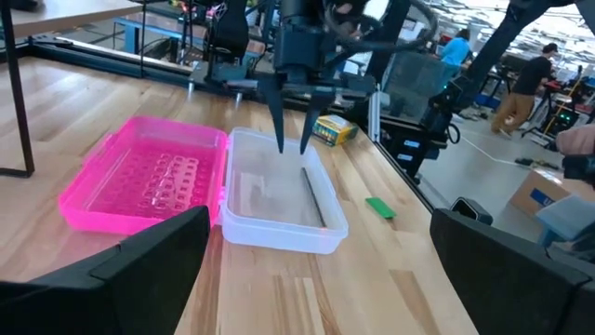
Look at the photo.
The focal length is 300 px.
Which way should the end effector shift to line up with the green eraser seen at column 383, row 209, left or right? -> right
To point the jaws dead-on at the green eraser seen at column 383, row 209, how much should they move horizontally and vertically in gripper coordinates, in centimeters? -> 11.1 right, 14.9 down
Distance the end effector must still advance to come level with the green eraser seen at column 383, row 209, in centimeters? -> 29.9
